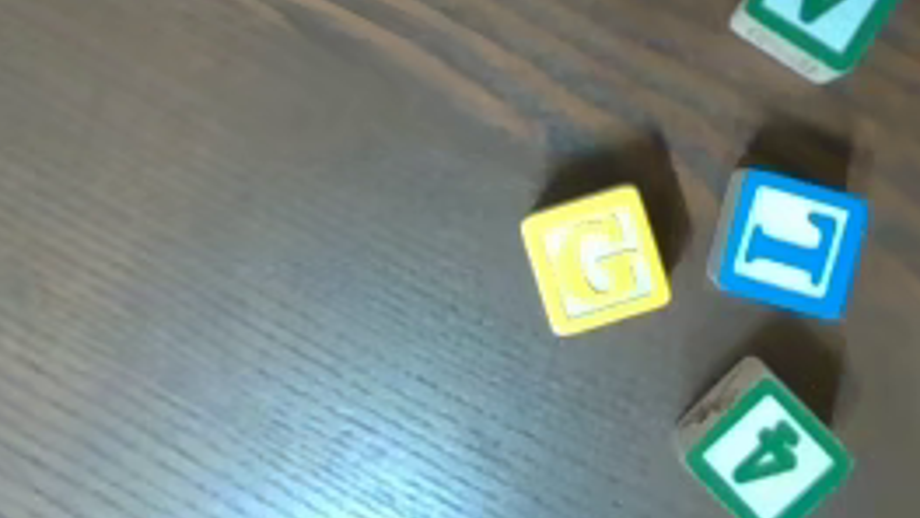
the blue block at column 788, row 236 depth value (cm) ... 27.1
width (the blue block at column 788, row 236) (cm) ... 3.2
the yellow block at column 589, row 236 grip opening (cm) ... 3.0
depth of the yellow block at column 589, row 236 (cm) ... 27.6
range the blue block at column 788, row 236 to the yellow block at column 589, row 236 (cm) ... 4.7
